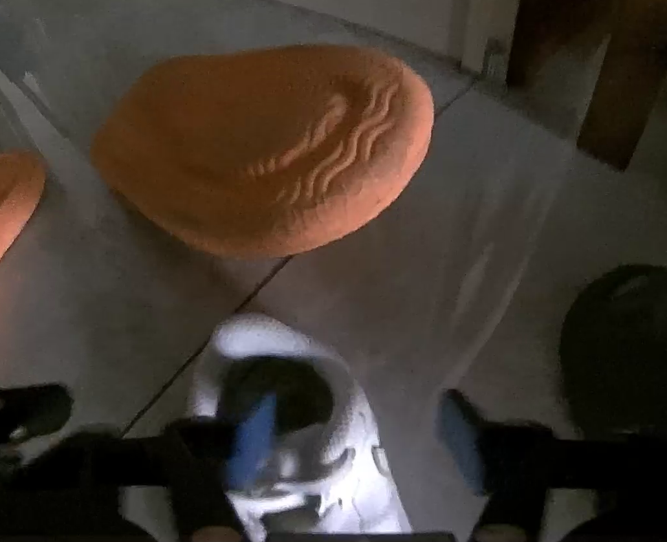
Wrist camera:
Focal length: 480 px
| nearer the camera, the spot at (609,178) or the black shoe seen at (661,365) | The black shoe seen at (661,365) |
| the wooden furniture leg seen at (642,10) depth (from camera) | 0.188 metres |
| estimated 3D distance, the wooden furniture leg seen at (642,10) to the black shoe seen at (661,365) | 0.184 metres |
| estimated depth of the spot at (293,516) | 0.123 metres |
